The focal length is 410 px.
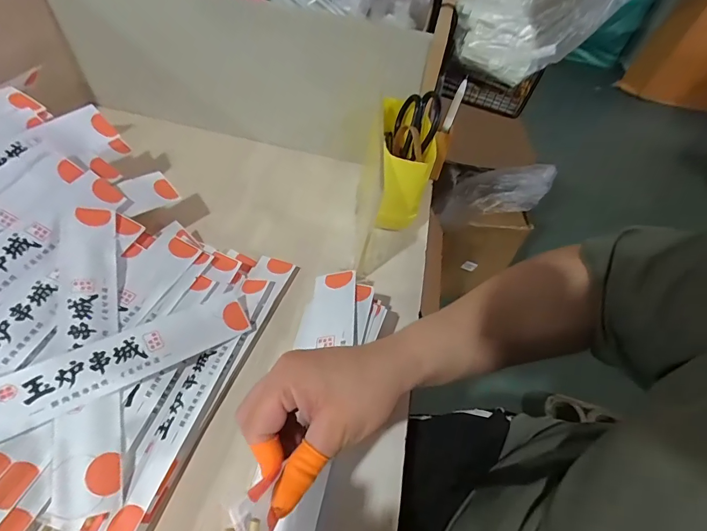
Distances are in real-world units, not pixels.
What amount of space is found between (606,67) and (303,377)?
99.74 inches

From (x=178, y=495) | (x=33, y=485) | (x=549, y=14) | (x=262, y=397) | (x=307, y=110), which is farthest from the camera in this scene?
(x=307, y=110)

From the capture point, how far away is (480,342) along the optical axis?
307mm

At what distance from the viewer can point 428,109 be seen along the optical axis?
0.535 meters

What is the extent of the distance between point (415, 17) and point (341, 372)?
573 millimetres

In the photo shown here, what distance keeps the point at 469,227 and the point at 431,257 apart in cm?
11.8

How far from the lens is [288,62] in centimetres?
59.9

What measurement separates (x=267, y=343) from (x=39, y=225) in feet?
0.806

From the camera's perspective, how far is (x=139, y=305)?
405mm

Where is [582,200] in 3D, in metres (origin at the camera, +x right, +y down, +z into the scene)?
(0.801, -0.227, 1.443)

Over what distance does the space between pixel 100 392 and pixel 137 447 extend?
0.188 ft

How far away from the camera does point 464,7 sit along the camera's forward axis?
23.68 inches

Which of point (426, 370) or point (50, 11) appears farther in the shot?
point (50, 11)

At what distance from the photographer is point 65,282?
0.381 m

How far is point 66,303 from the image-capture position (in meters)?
0.371

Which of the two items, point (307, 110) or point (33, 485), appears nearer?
point (33, 485)

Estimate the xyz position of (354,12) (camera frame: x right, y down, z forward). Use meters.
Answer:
(0.001, -0.356, 0.579)

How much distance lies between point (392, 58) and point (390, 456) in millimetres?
471

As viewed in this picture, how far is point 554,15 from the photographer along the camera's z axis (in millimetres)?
540

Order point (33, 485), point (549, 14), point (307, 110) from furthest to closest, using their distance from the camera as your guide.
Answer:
point (307, 110)
point (549, 14)
point (33, 485)

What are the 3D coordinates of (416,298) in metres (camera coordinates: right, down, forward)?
(0.077, 0.040, 0.502)

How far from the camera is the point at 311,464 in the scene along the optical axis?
0.846 feet

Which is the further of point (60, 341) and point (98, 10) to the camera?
point (98, 10)
